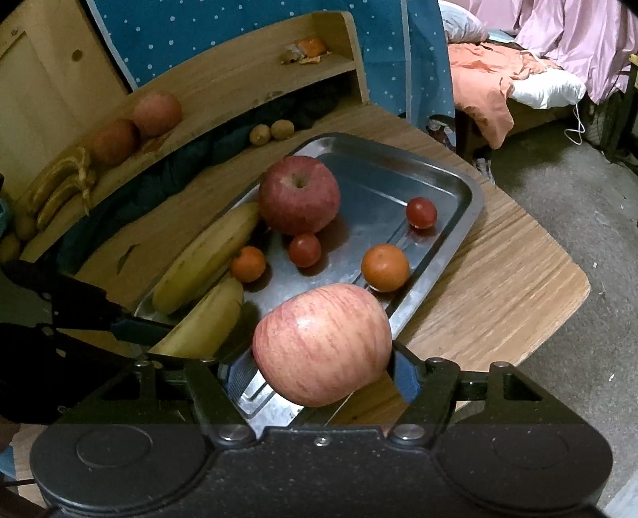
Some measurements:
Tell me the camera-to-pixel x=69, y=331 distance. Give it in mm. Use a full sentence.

Pixel x=69, y=331 sits 270 mm from the camera.

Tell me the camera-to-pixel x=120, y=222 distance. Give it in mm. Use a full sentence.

Pixel x=120, y=222 sits 341 mm from the camera.

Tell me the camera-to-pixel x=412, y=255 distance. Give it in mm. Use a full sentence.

Pixel x=412, y=255 sits 214 mm from the camera.

